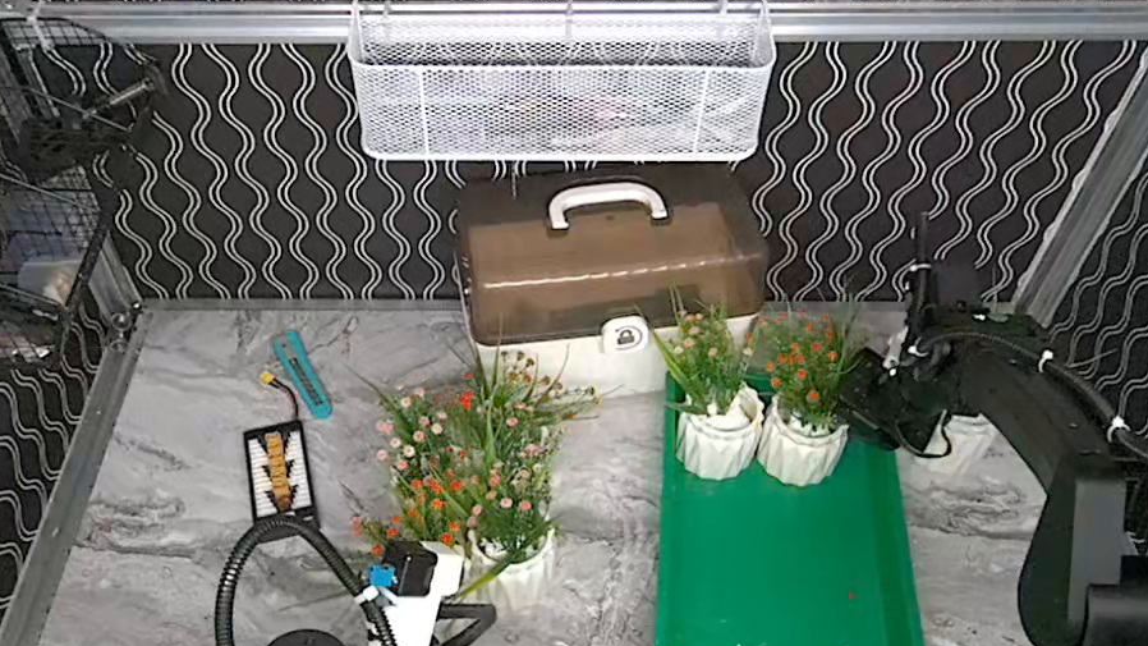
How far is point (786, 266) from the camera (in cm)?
122.2
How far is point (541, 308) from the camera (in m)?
1.075
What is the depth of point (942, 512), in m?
1.037
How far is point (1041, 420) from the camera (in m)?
0.649
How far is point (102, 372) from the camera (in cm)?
121.8
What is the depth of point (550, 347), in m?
1.002
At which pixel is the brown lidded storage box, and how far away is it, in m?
(581, 269), 0.968 m
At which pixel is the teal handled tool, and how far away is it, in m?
(317, 393), 1.128 m
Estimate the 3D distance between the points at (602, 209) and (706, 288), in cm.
16.0
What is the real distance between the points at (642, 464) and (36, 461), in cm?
68.4
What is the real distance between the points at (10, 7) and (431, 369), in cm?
56.9
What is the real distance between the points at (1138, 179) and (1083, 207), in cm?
6.6
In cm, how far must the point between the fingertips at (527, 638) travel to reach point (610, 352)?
38.8
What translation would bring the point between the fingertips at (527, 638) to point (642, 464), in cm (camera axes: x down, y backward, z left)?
-11.0, -35.0, -12.9
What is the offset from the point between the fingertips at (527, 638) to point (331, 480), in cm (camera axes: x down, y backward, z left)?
-9.4, -33.5, 21.7
